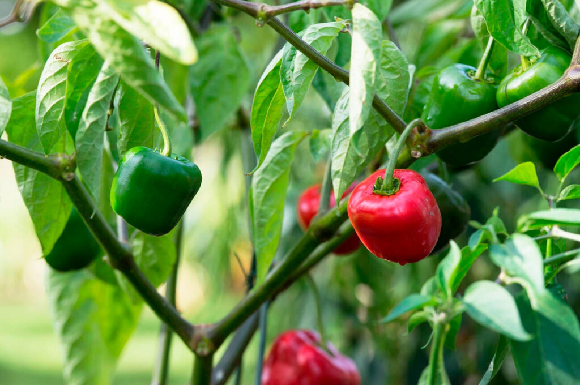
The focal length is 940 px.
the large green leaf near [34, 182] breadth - 4 cm
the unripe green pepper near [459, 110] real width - 5 cm
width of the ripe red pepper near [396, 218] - 5 cm
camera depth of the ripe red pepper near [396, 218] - 44 cm
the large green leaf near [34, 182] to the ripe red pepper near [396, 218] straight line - 21 cm
